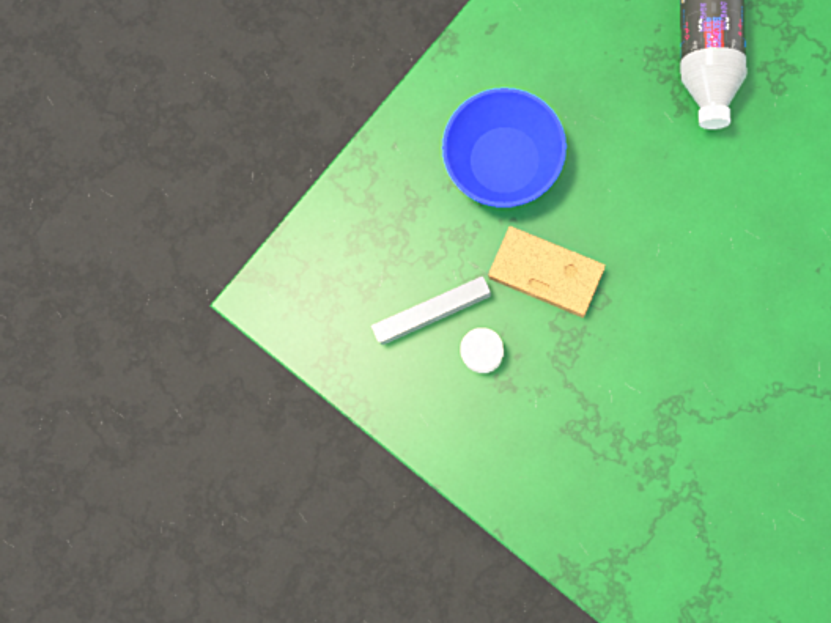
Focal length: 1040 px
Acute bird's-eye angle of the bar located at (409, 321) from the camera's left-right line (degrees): 24
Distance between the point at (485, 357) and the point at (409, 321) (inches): 3
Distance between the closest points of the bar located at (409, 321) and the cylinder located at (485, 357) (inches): 1
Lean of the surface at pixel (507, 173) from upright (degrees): 90
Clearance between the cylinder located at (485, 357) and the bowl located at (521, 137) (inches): 5
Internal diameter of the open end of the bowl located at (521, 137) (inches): 4
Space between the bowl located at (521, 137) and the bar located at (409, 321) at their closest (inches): 3
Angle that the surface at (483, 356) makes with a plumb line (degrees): 90
